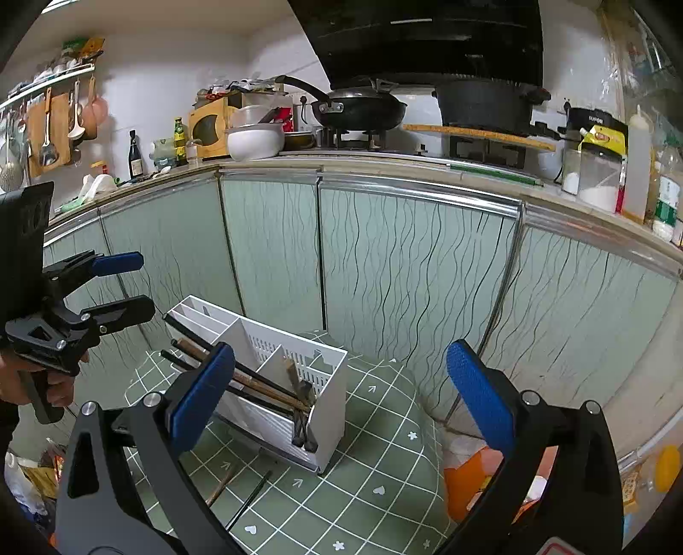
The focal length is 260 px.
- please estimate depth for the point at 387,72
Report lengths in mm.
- around 817 millimeters
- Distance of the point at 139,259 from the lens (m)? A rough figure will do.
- around 0.20 meters
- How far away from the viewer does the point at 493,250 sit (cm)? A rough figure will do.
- around 43 centimeters
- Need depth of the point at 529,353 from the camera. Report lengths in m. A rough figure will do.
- around 0.43 meters
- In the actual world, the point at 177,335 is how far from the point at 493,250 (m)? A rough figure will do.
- around 0.53 meters
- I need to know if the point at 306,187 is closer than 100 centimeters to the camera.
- yes
